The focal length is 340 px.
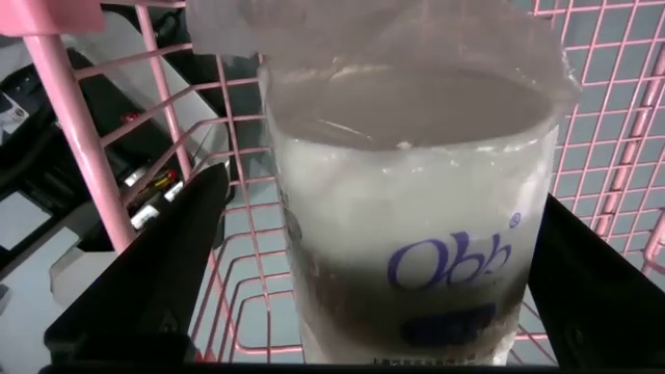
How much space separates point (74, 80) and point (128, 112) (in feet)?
1.819

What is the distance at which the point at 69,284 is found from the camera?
76.6cm

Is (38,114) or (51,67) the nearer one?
(51,67)

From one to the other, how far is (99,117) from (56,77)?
595 mm

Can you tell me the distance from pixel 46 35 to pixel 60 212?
64.3 centimetres

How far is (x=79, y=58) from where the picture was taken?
0.544 meters

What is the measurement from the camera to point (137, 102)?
0.583 m

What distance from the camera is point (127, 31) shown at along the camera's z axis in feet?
1.720

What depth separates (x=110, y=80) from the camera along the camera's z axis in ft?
1.856

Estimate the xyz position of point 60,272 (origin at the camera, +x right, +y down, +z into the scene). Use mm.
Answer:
(-588, 188, 746)

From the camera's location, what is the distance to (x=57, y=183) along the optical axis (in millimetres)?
619

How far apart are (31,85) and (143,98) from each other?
0.617 feet

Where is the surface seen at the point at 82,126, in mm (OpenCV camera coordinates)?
(-86, -21, 118)

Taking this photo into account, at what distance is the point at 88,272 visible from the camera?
74.9cm

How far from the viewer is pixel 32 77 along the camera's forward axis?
57.3 centimetres

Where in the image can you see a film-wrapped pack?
(416, 156)
